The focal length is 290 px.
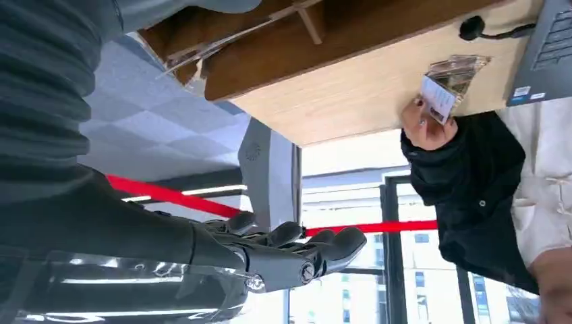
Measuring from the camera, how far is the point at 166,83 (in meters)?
1.83

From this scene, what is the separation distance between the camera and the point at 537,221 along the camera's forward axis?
0.70m

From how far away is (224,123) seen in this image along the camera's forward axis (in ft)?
7.75

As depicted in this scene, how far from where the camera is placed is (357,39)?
161 millimetres

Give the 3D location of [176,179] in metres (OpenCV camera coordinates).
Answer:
(-1.550, 0.222, 4.096)

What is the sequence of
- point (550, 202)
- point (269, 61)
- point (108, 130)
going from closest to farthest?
point (269, 61) → point (550, 202) → point (108, 130)

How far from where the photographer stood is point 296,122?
567 millimetres

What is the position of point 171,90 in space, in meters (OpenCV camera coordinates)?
(-0.754, -0.481, 1.907)

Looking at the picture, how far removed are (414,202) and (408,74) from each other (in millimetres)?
3630

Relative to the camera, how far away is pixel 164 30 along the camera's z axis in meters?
0.20

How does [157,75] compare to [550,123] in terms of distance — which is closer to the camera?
[550,123]

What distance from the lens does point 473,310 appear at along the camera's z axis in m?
2.96

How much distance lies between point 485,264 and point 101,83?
216.1 centimetres

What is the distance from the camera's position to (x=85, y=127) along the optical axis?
2.49m

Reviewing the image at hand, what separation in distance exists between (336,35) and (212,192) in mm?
3708

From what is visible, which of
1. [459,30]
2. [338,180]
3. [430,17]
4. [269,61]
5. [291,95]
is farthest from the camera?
[338,180]

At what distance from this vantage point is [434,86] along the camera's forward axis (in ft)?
1.35

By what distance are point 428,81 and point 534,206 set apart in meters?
0.54

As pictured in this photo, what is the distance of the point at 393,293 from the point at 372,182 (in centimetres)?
127.0

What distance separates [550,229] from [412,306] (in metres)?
3.07

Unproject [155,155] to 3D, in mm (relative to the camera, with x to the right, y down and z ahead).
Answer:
(-1432, -93, 3175)

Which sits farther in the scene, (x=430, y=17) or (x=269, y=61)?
(x=269, y=61)

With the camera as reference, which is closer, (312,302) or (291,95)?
(291,95)
